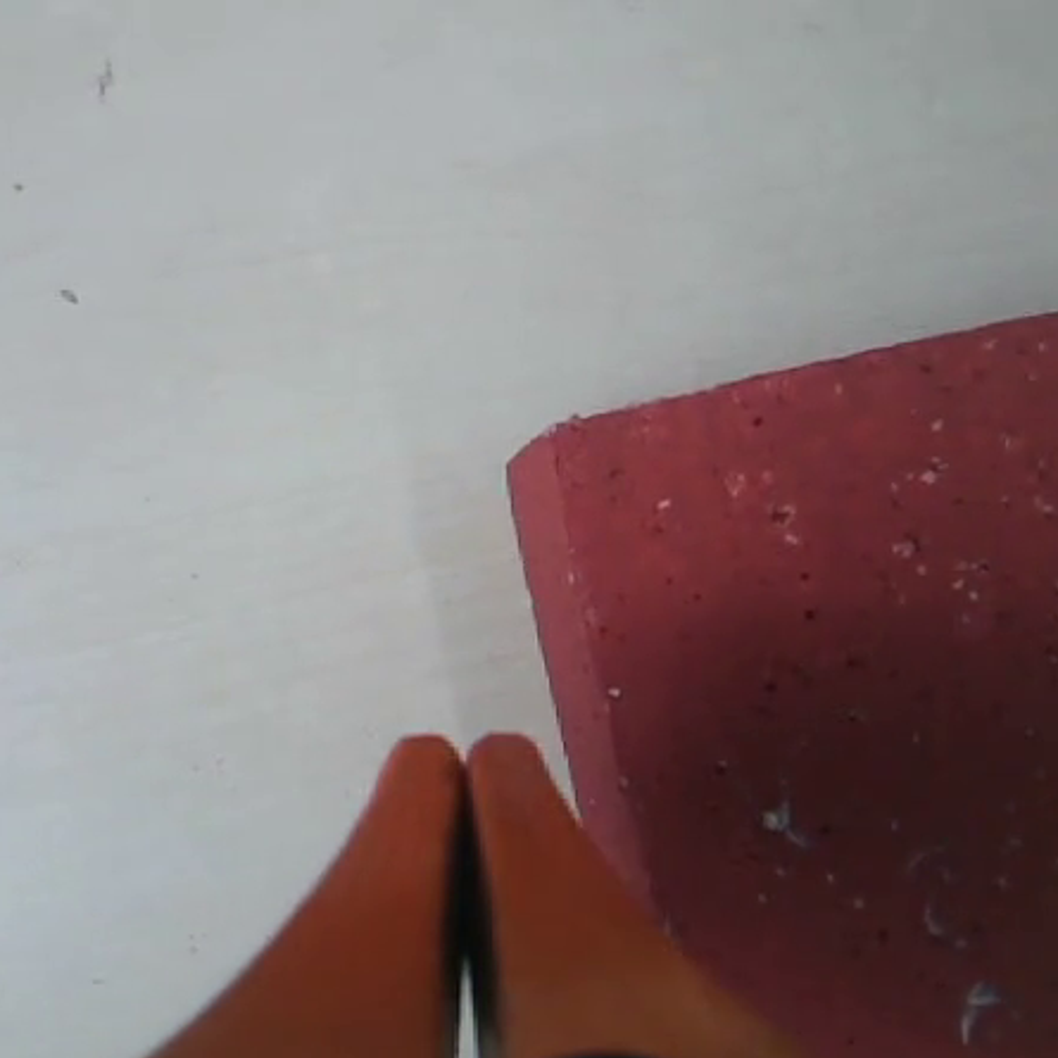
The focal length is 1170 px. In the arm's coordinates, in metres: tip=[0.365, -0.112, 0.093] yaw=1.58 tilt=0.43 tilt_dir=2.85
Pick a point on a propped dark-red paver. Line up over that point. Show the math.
Propped dark-red paver: at (873, 607)
Spot straight below the gripper: (388, 711)
Offset right in the image ~ 0.069 m
Offset up in the image ~ 0.021 m
Image right, in the arm's axes = (cos(yaw), sin(yaw)) = (cos(1.58), sin(1.58)) = (-0.009, 1.000)
Image up, in the arm's axes = (-sin(yaw), cos(yaw)) = (-1.000, -0.009)
Move = offset right * image right + offset up * image up = 0.069 * (-0.009, 1.000) + 0.021 * (-1.000, -0.009) = (-0.022, 0.069) m
Target = tip + move = (0.365, -0.112) + (-0.022, 0.069) = (0.343, -0.043) m
Distance to move = sqrt((-0.022)**2 + 0.069**2) = 0.072 m
Lined up to begin with (within 0.02 m)? 0.072 >= 0.02, so no
